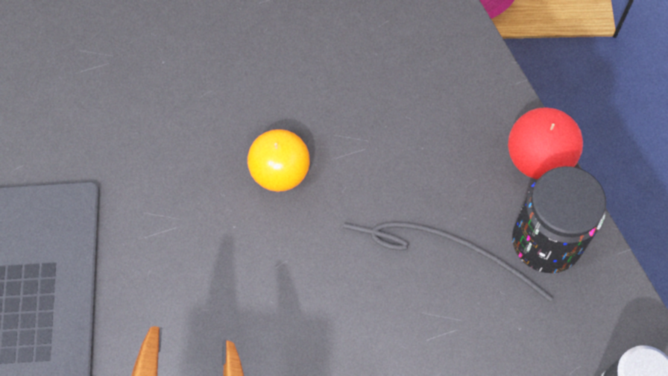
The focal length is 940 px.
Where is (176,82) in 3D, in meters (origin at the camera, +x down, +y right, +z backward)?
(-0.130, -0.194, -1.156)

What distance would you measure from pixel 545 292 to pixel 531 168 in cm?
13.8

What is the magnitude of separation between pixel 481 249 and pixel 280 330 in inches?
9.48

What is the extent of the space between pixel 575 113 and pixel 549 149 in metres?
0.915

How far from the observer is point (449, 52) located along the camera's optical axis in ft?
3.816

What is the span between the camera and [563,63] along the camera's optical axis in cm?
195.0

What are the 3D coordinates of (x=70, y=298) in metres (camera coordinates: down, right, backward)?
(0.121, -0.291, -1.038)

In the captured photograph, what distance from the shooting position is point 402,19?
118.4cm

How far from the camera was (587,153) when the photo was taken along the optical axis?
6.128 feet

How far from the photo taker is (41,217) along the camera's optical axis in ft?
3.532

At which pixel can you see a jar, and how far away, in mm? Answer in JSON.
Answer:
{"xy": [558, 219], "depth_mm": 940}

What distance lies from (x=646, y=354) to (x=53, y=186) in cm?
67.2

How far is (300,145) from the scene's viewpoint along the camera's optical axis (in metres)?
1.057

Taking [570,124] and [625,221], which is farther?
[625,221]

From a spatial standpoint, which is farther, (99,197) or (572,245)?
(99,197)

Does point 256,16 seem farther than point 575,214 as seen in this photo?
Yes

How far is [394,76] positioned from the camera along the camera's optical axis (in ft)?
3.779

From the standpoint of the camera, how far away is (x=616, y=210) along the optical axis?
1.819m
